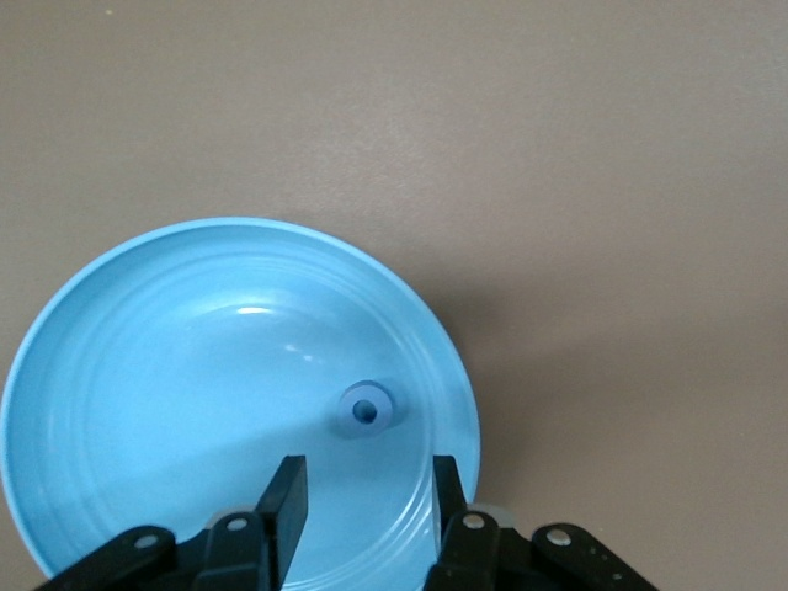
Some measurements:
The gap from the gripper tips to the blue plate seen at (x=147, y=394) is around five inches.
